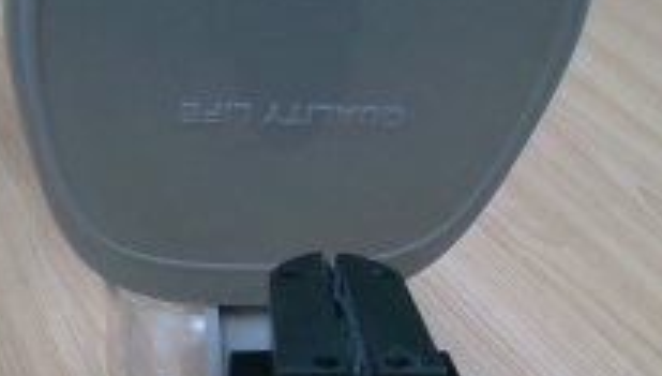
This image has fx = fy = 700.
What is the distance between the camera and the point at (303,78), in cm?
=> 12.7 centimeters
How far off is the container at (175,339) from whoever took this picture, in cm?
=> 22.6 centimeters
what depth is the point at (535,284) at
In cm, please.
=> 27.9 centimeters
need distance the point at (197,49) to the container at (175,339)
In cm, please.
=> 13.2 centimeters
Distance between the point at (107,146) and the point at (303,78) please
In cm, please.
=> 3.8 centimeters
